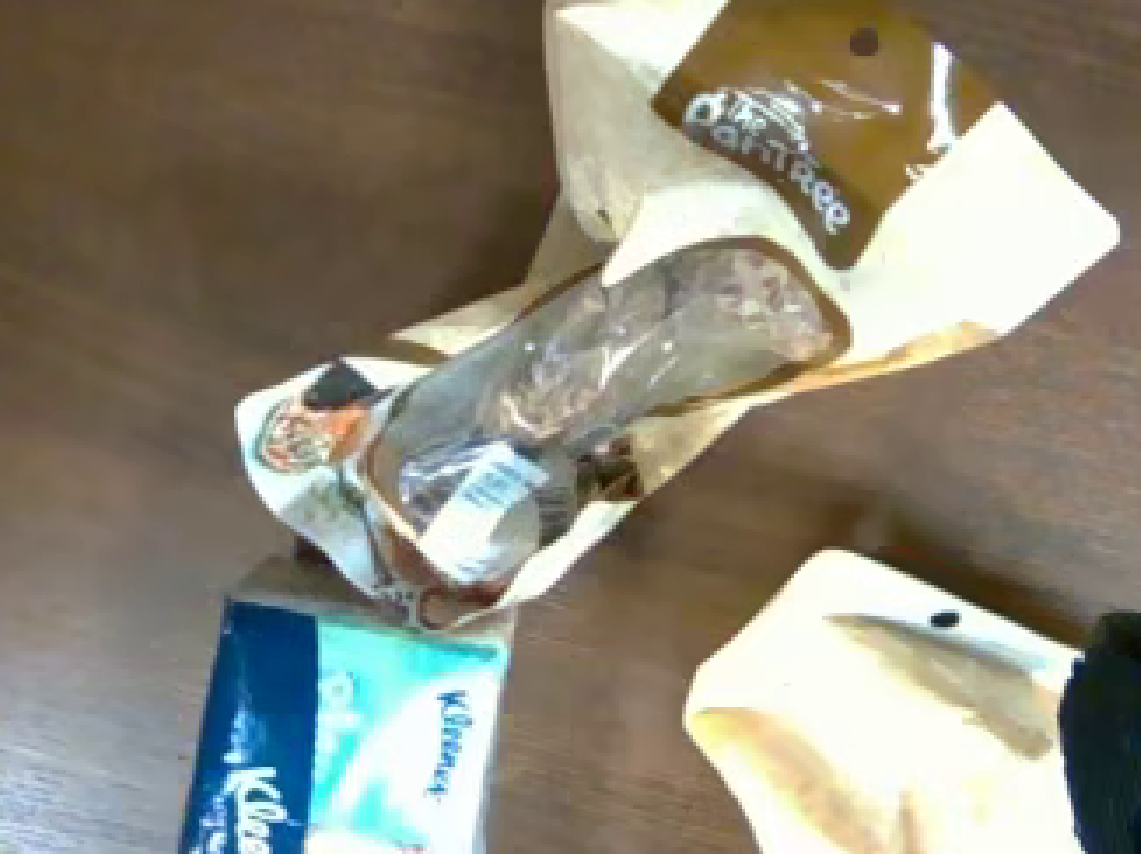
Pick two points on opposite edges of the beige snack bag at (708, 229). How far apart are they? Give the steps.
Physical size ≈ 20.2 cm
Edge pixels: (348, 572), (919, 29)
Apparent size = √((919 − 348)² + (572 − 29)²) = 788 px
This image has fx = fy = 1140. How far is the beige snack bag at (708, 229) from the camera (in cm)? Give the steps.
Distance from the camera = focal length × physical size ÷ apparent size = 1140 × 20.2 ÷ 788 = 29.2 cm
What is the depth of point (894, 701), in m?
0.291
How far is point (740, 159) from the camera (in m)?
0.291
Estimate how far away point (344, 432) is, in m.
0.295
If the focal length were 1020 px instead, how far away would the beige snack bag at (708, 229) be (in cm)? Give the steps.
Distance from the camera = focal length × physical size ÷ apparent size = 1020 × 20.2 ÷ 788 = 26.1 cm
